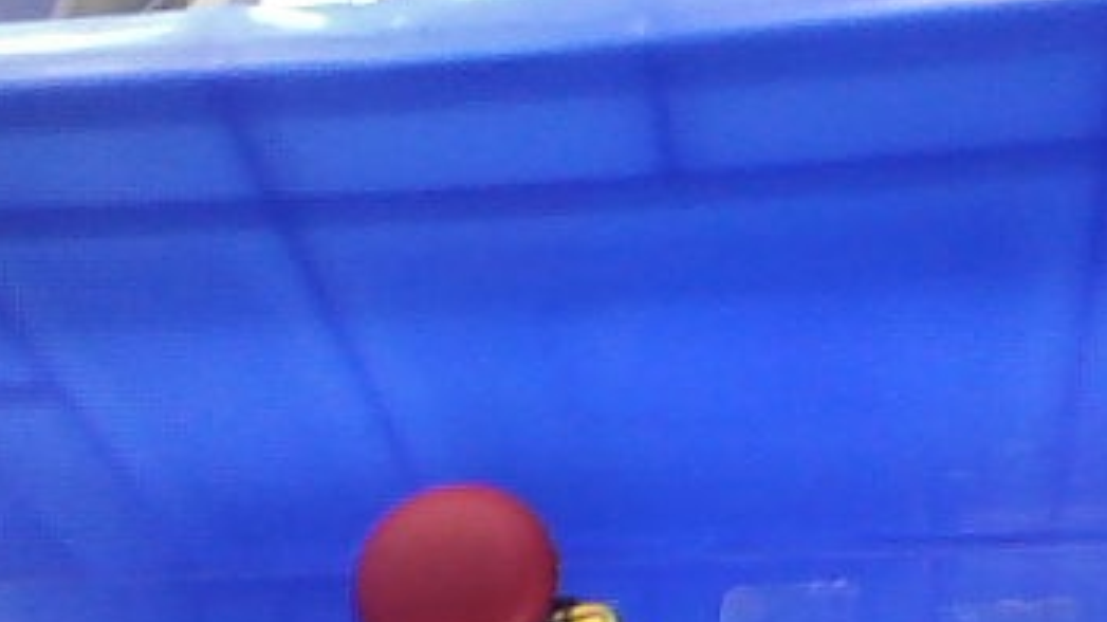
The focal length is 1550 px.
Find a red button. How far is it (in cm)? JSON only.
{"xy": [461, 569], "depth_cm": 27.5}
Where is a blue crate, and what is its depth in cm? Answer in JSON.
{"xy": [1102, 331], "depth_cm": 27.7}
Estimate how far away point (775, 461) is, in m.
0.316
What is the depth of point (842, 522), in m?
0.334
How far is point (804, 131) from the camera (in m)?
0.240
